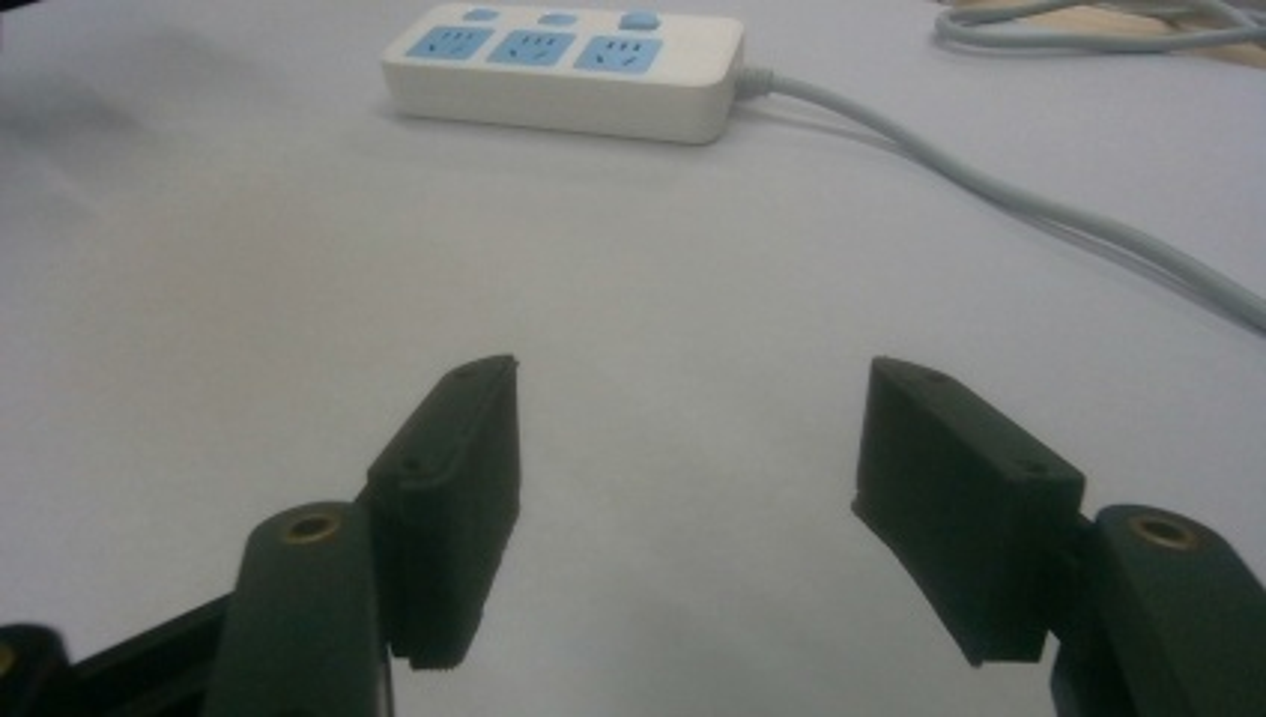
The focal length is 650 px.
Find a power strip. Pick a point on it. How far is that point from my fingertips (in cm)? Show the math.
Where the fingertips would meet: at (683, 396), depth ≈ 11.2 cm
Power strip: at (565, 70), depth ≈ 28.5 cm
Ahead = object depth − fingertip depth = 28.5 − 11.2 = 17.3 cm
Right of the fingertips ≈ -3.8 cm
Down from the fingertips ≈ -13.3 cm
Distance = √(ahead² + right² + down²) = √(17.3² + (-3.8)² + (-13.3)²) = 22.1 cm
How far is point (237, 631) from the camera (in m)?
0.05
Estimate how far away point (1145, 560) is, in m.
0.06
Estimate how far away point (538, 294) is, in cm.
23.7
